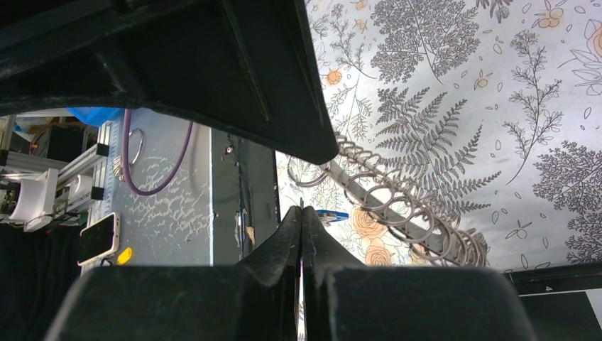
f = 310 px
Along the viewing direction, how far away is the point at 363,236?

The point at 363,236 sits about 307mm away.

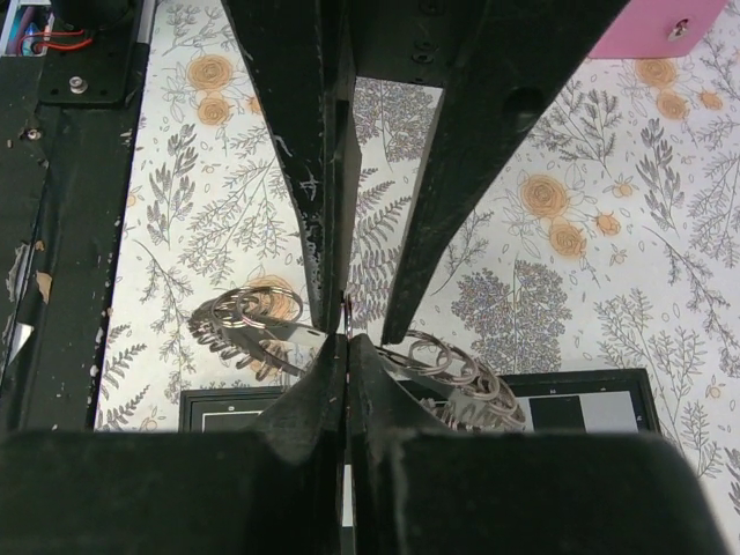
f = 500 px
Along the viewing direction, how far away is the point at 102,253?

The point at 102,253 sits about 368mm away.

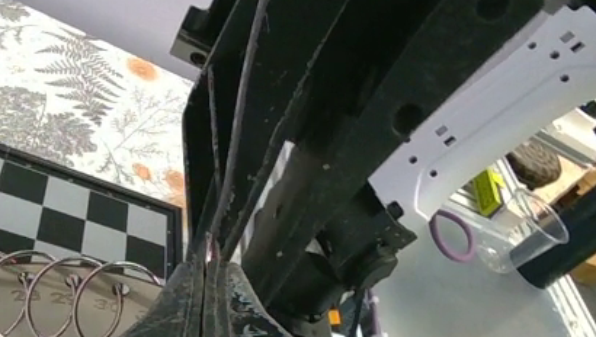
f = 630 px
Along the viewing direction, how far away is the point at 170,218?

The point at 170,218 sits about 542mm away.

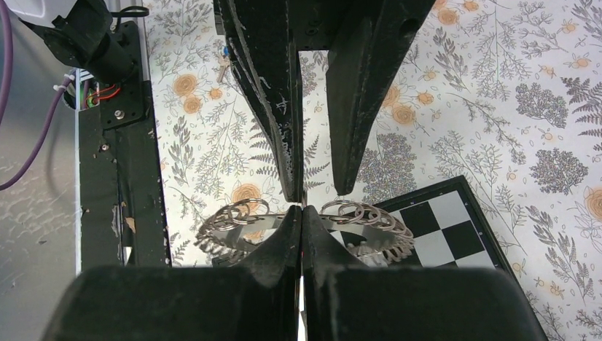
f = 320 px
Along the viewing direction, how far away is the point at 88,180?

The point at 88,180 sits about 459mm away.

